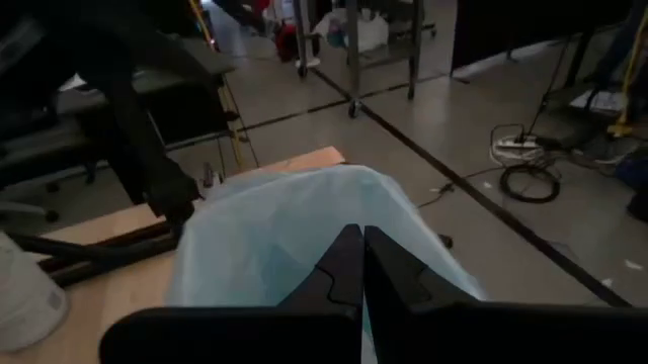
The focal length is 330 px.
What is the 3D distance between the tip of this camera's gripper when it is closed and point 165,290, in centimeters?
58.4

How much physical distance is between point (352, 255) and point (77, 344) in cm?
63.8

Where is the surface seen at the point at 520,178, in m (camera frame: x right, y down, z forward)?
(0.937, -0.022, 1.623)

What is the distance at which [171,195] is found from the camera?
552 mm

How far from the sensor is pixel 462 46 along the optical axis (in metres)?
2.035

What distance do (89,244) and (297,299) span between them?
2.569 ft

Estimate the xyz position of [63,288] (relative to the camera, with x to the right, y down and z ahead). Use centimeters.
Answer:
(-49.6, 19.6, 60.3)

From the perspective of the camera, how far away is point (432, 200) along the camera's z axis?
1.566m

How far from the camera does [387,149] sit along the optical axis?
193.8 cm

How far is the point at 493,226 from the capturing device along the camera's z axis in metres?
1.403

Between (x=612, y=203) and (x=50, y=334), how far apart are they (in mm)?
1950

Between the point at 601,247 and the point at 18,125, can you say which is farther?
the point at 601,247

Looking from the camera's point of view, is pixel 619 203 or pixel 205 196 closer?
pixel 205 196

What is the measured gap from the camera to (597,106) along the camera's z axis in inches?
65.48

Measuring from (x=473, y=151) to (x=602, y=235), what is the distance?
0.694 meters

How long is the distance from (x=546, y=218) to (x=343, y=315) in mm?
1676

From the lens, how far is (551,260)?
1.248m

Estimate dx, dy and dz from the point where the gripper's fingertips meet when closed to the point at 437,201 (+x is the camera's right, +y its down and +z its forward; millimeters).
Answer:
(493, 71, 1450)

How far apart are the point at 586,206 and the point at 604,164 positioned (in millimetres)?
295

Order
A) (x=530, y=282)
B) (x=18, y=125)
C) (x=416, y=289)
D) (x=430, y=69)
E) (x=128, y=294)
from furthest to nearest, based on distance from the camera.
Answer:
(x=430, y=69) → (x=530, y=282) → (x=18, y=125) → (x=128, y=294) → (x=416, y=289)

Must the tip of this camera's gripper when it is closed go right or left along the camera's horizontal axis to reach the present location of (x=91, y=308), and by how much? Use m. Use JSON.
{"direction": "left", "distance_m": 0.424}

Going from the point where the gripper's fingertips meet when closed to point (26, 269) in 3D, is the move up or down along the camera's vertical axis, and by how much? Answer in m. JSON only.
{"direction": "down", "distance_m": 0.113}

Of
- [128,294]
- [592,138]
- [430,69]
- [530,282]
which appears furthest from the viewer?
[430,69]

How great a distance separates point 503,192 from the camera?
1.568 meters

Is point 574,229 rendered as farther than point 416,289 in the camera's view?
Yes

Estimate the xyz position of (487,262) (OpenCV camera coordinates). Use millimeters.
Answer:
(605, 309, 1274)

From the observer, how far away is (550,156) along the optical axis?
165.9cm
